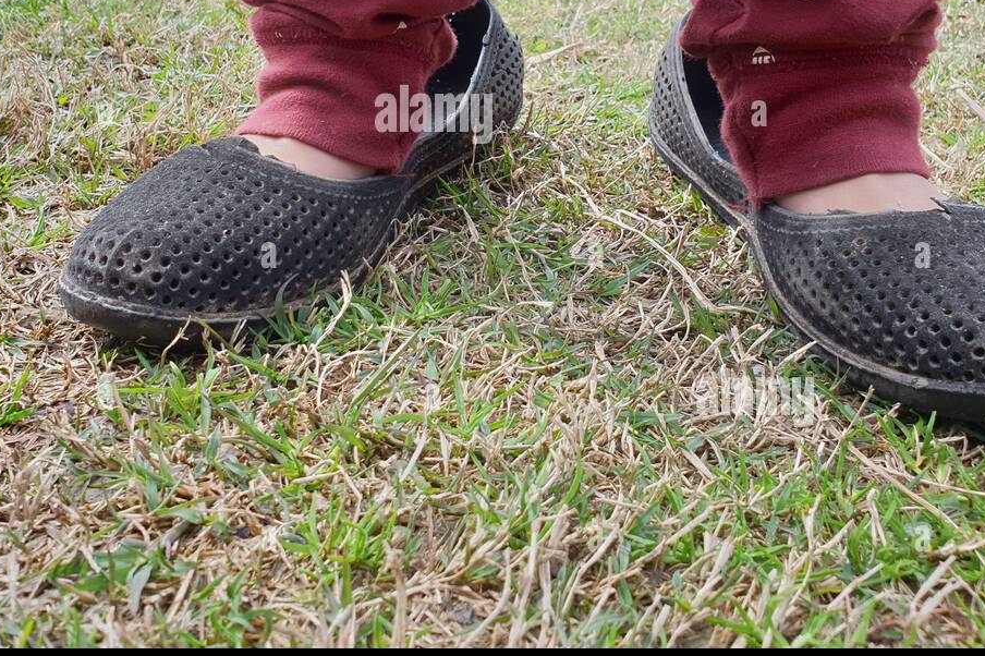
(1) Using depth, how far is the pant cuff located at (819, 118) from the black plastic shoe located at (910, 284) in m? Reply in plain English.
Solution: Around 0.074m.
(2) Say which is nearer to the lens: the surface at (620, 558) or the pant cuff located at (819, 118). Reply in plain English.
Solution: It looks like the surface at (620, 558) is nearer.
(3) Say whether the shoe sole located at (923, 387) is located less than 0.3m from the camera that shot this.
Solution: no
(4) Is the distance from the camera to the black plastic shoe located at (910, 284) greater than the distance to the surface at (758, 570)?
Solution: yes
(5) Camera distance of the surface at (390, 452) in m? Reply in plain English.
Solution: 0.375m.
